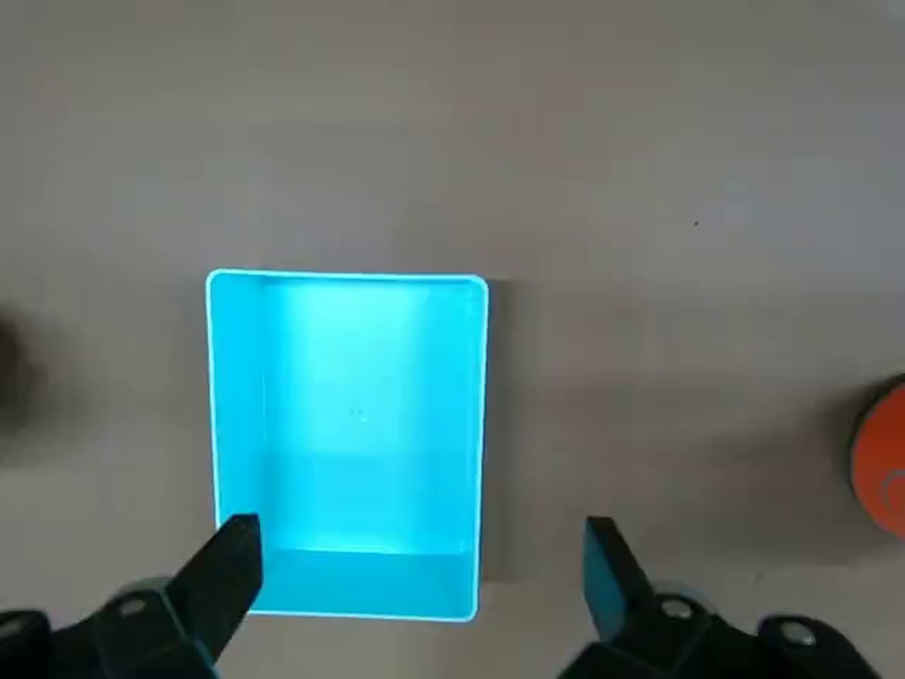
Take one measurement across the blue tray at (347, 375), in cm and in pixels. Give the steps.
Actual size: about 33.2 cm
Edge pixels: (339, 614), (348, 275)
Size in pixels = sqrt((348 - 339)^2 + (614 - 275)^2) = 339 px
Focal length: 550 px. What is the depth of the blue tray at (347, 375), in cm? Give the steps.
Depth = focal length * actual size / size in pixels = 550 * 33.2 / 339 = 53.9 cm
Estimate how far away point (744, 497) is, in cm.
59.2
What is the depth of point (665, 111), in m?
0.536
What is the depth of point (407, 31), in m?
0.530
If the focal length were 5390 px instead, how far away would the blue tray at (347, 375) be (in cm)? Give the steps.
Depth = focal length * actual size / size in pixels = 5390 * 33.2 / 339 = 527.9 cm
